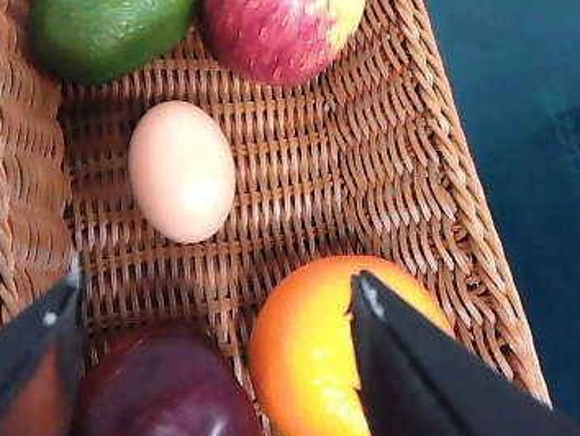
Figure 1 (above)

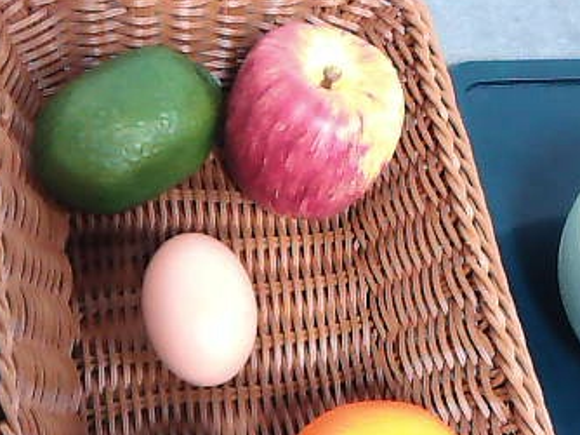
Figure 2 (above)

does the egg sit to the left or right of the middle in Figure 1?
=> left
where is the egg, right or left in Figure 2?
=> left
